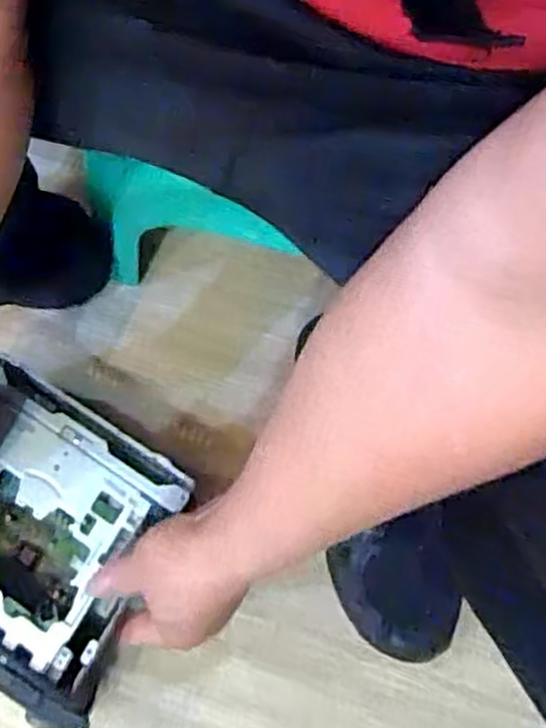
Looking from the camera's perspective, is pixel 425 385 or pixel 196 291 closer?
pixel 425 385

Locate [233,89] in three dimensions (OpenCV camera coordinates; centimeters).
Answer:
(-1.8, -12.7, 32.7)

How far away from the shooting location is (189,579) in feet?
1.400

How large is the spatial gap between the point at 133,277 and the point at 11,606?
0.276 m

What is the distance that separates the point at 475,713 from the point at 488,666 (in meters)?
0.035

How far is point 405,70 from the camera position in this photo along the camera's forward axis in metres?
0.296

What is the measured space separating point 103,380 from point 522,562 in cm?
40.6

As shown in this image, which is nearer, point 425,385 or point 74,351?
point 425,385

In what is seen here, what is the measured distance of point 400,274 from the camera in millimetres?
295

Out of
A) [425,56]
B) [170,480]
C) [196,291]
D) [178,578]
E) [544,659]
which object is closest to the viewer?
[425,56]

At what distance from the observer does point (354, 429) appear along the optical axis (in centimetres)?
32.4

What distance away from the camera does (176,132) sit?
346 millimetres

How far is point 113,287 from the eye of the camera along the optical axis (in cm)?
66.8

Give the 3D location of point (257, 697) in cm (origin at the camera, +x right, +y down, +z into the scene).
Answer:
(-1.8, 24.8, 62.6)

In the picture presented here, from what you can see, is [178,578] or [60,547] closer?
[178,578]

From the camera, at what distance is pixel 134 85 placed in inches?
13.19

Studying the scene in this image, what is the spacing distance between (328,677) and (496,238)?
476 millimetres

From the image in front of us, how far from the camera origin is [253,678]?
630mm

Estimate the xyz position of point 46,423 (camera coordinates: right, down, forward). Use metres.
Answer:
(-0.166, 0.042, 0.535)

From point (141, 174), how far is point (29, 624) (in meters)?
0.311

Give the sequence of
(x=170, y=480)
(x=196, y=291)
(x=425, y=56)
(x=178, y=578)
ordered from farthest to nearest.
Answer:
(x=196, y=291), (x=170, y=480), (x=178, y=578), (x=425, y=56)

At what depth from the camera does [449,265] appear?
269mm

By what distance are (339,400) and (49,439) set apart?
0.282m
